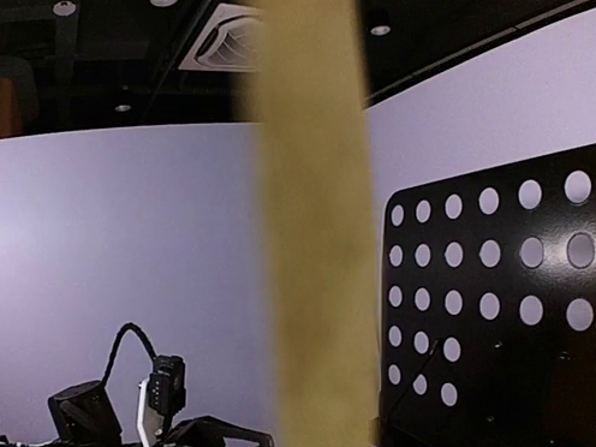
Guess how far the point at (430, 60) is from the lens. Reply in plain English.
The point at (430, 60) sits 138.5 inches from the camera.
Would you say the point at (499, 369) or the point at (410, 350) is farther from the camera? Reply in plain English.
Of the point at (499, 369) and the point at (410, 350), the one with the larger depth is the point at (410, 350).
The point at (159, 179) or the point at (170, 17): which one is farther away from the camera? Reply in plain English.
Of the point at (159, 179) and the point at (170, 17), the more distant from the viewpoint is the point at (170, 17).
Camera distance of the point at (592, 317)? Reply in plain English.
From the lens, the point at (592, 317) is about 8.3 inches away.
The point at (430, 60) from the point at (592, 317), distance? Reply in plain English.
The distance of the point at (430, 60) from the point at (592, 317) is about 150.4 inches.
